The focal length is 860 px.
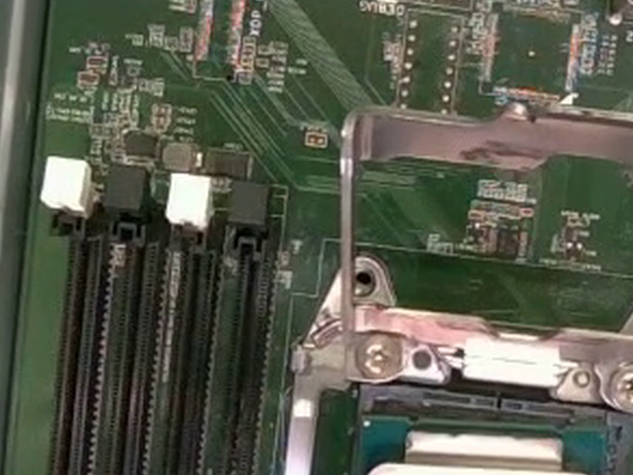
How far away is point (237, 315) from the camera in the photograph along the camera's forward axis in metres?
0.163

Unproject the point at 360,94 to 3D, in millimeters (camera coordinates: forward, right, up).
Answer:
(160, 9, 27)

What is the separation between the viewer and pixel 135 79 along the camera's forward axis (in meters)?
0.164

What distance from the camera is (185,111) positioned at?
0.164 metres

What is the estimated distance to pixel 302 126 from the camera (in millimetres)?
161

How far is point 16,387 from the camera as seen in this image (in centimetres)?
17.0

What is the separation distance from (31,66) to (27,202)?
0.083ft

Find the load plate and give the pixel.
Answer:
(584, 152)

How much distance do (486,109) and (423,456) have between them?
6.5cm

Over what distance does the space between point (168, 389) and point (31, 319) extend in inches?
1.13

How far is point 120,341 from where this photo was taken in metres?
0.166

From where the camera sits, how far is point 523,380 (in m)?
0.155

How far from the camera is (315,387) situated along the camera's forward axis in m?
0.163

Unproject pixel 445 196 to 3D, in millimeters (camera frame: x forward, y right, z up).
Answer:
(160, 24, 8)

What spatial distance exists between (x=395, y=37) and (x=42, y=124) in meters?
0.068
